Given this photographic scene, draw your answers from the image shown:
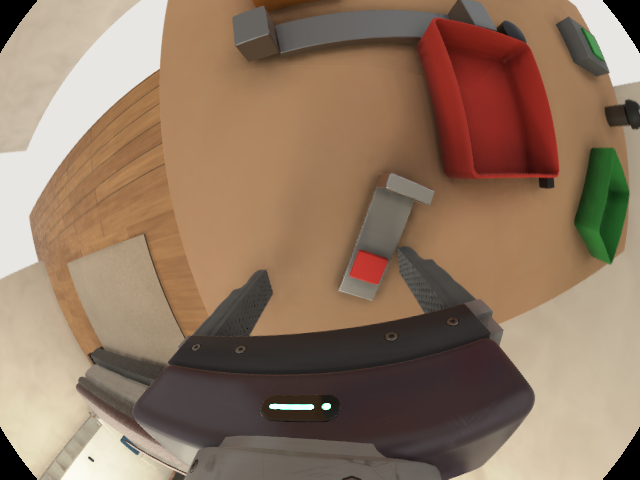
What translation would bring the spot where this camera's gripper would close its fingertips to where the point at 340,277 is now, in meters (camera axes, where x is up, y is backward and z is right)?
(-0.008, -0.024, 0.009)

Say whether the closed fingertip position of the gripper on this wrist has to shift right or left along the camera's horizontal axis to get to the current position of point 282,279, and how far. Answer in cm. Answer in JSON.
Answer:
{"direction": "left", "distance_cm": 4.7}

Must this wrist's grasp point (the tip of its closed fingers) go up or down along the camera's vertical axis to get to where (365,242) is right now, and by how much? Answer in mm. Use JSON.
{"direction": "up", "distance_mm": 25}

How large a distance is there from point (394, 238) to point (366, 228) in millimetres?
26

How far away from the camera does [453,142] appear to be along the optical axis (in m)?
0.143

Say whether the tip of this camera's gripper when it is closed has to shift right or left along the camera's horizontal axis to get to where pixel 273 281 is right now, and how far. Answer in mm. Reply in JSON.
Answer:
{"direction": "left", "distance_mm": 56}

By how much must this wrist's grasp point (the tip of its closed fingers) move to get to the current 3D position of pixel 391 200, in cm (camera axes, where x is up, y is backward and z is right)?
(6.0, 0.7, 4.9)

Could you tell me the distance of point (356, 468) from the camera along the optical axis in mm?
22

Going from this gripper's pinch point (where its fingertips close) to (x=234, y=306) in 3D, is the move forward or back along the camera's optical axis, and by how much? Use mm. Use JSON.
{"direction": "back", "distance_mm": 57}

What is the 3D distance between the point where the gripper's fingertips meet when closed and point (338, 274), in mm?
25

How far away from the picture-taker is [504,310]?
8.04 inches

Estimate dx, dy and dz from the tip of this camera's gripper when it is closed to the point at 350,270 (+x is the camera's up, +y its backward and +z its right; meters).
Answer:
(0.000, -0.011, 0.016)

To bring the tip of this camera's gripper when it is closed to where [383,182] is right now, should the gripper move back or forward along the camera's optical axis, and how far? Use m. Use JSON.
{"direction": "back", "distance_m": 0.033}

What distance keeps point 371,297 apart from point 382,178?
10.8 cm

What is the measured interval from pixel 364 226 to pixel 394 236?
0.091 ft

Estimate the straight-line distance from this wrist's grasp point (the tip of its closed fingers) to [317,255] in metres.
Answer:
0.027

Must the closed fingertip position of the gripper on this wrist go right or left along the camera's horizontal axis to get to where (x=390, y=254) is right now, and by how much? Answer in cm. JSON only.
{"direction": "right", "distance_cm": 5.1}

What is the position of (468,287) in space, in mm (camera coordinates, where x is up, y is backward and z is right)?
(-51, -200, 160)

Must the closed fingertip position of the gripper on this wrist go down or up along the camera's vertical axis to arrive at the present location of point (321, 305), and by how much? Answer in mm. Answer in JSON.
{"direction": "down", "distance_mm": 38}

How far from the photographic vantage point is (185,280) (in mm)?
1129
